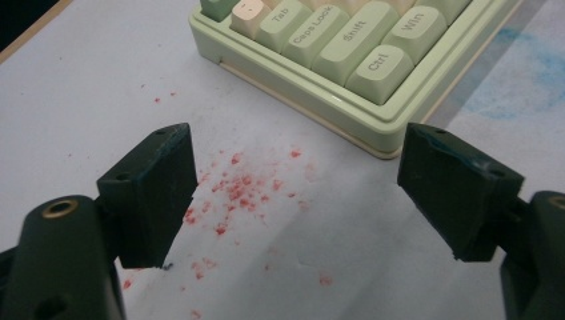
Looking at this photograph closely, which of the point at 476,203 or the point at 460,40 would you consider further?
the point at 460,40

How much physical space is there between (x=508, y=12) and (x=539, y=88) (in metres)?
0.039

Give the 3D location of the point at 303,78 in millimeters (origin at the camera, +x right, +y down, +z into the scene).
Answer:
(9, -37, 130)

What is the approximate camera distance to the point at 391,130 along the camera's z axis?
0.109 metres

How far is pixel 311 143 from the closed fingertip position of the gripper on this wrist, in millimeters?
34

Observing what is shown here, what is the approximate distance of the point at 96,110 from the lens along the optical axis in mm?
210

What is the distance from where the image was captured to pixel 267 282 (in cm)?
11.8

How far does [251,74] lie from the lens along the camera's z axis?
16.0 centimetres

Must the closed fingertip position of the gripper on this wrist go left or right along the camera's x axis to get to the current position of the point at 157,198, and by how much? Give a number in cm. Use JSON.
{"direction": "left", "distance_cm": 3.9}

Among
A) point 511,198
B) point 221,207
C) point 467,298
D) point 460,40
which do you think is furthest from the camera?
point 221,207

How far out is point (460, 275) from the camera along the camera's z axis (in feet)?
0.323

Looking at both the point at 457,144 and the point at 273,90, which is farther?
the point at 273,90

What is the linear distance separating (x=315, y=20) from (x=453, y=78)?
2.58 inches

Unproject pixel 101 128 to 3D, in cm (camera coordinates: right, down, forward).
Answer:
(-12.4, -2.2, 19.7)

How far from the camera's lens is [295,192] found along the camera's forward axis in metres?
0.132

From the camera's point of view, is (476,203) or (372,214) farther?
(372,214)

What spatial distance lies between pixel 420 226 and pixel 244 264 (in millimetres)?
73

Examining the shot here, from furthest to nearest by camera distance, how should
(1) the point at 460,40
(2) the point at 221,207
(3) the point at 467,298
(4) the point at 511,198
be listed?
(2) the point at 221,207 → (1) the point at 460,40 → (3) the point at 467,298 → (4) the point at 511,198

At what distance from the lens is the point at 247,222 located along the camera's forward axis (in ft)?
0.435

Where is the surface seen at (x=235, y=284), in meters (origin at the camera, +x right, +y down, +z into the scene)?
(-0.020, 0.052, 0.121)

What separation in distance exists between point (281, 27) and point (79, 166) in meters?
0.157

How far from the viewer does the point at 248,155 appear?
14.9 centimetres

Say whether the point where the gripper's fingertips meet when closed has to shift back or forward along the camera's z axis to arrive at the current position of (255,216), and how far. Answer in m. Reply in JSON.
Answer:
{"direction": "forward", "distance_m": 0.025}

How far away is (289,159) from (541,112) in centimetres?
10.4

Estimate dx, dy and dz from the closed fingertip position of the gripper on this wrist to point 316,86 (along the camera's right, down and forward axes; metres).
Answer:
(0.010, -0.028, 0.018)

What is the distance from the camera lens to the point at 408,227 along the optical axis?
0.362ft

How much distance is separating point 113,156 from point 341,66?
0.149m
